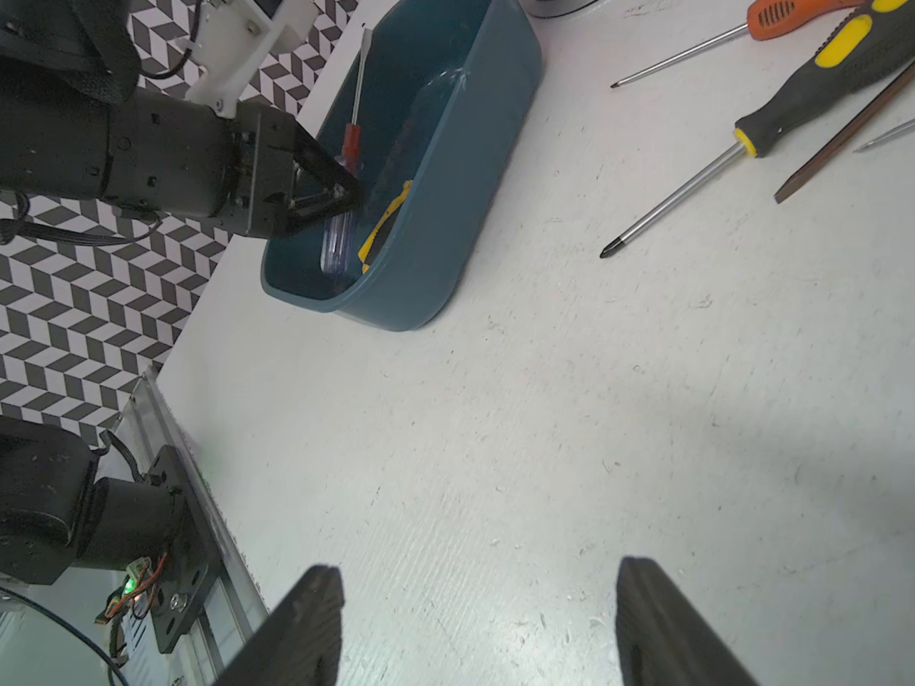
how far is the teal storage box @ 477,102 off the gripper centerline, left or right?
16 mm right
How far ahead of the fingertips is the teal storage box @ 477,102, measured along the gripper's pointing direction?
225 mm
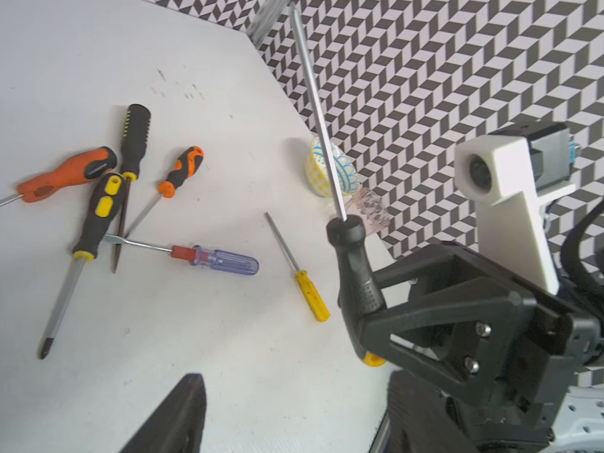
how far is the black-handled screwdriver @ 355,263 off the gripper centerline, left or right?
41 mm right
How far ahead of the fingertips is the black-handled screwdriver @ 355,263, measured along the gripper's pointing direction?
75 mm
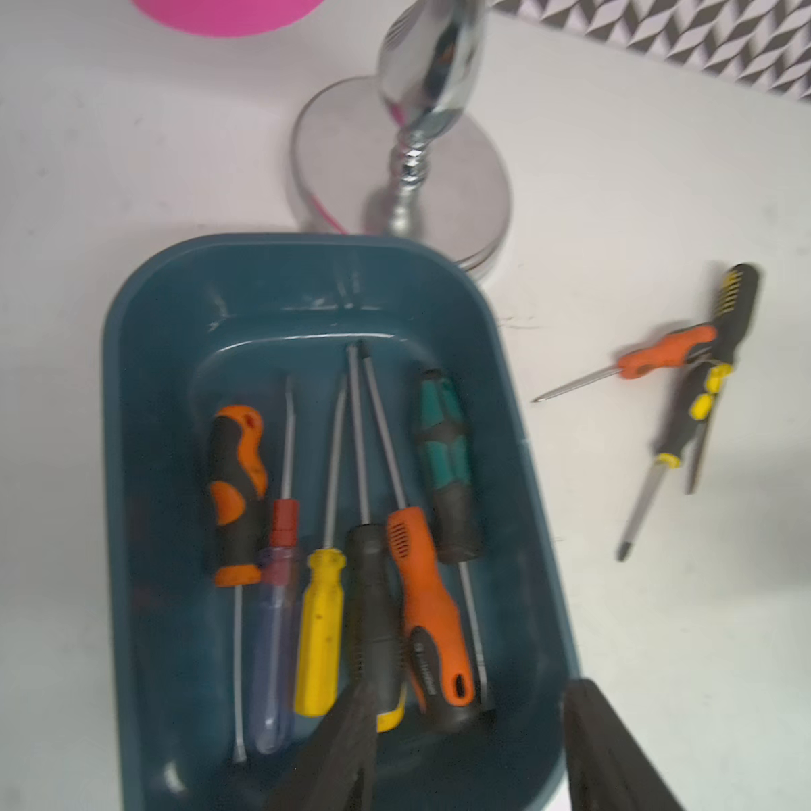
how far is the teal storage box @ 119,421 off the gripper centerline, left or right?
117 mm left
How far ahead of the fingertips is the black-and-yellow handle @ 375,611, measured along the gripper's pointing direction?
93 mm
